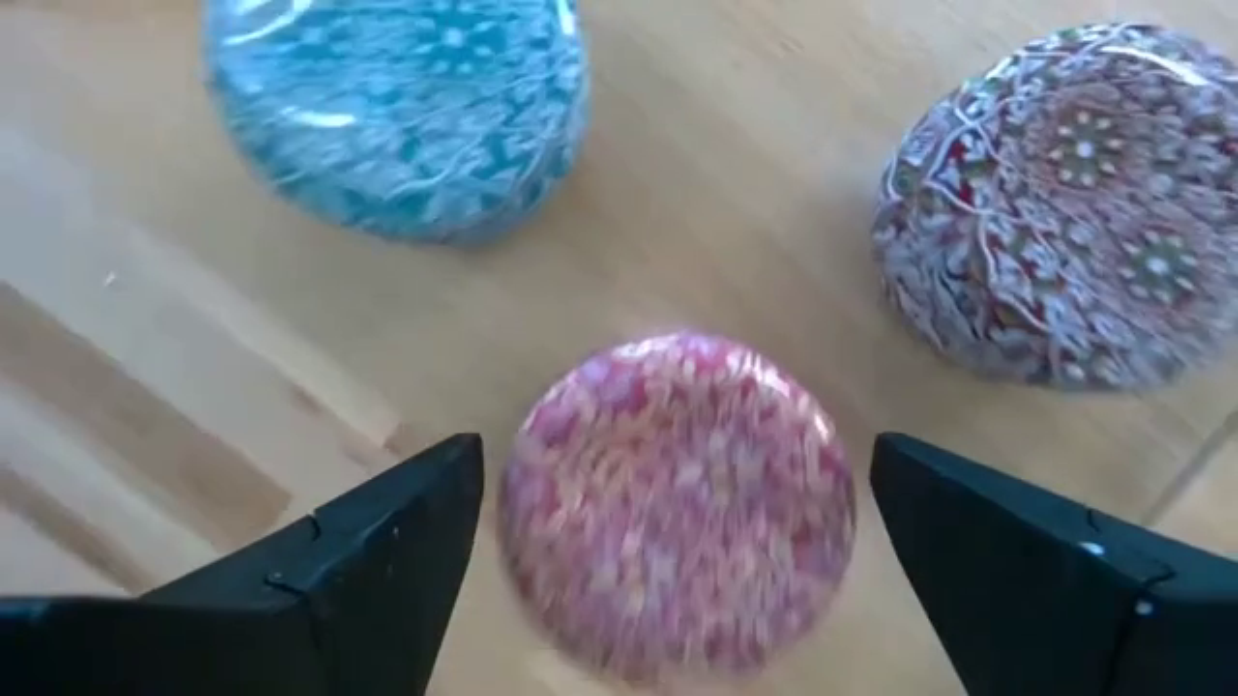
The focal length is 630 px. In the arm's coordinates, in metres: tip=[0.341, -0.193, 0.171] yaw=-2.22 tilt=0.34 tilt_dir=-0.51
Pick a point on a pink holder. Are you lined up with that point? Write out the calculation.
Pink holder: pixel (677, 495)
Going straight down, the gripper lands at: (691, 457)
Offset right in the image ≈ -0.002 m
Offset up in the image ≈ -0.005 m
Image right, in the arm's axes = (cos(yaw), sin(yaw)) = (cos(-2.22), sin(-2.22)) = (-0.605, -0.797)
Image up, in the arm's axes = (-sin(yaw), cos(yaw)) = (0.797, -0.605)
Move = offset right × image right + offset up × image up = -0.002 × (-0.605, -0.797) + (-0.005) × (0.797, -0.605) = (-0.003, 0.005) m
Target = tip + move = (0.341, -0.193) + (-0.003, 0.005) = (0.338, -0.188) m
Length of the move = √((-0.003)² + 0.005²) = 0.006 m
Lined up (within 0.02 m)? 0.006 < 0.02, so yes
